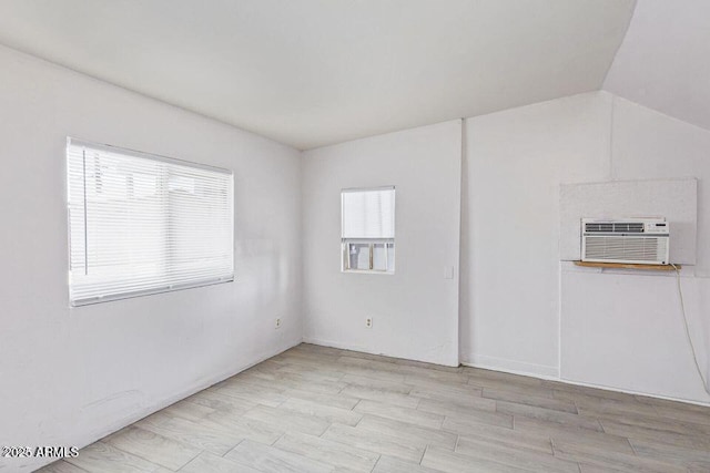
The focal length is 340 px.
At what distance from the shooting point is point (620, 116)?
120 inches

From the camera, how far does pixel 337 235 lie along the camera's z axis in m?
4.24

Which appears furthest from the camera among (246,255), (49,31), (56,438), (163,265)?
(246,255)

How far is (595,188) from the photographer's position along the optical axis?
311cm

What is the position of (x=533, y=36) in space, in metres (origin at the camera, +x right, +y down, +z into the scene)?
(1.12, -1.26, 2.15)

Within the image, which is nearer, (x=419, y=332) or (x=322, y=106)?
(x=322, y=106)

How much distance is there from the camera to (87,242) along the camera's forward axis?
228cm

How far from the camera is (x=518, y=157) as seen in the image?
3.45 meters

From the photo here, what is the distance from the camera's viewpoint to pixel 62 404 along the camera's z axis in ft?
7.02

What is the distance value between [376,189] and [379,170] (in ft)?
0.77

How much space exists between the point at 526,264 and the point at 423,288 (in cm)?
106

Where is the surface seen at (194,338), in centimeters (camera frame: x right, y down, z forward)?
(-141, 90, 302)

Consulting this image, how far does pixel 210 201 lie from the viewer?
3205 mm

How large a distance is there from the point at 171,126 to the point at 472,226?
2.98 m

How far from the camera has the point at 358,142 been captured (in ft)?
13.5

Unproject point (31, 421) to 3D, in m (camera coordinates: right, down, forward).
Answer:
(-1.89, 1.08, 2.01)

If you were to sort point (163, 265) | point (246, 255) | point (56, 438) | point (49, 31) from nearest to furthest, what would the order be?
1. point (49, 31)
2. point (56, 438)
3. point (163, 265)
4. point (246, 255)

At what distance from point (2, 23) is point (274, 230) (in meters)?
2.62

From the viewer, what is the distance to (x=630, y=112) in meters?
3.02

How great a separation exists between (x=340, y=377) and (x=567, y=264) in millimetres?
2441

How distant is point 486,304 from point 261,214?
8.52ft

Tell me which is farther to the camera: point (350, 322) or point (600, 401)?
point (350, 322)

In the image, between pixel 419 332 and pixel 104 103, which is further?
pixel 419 332
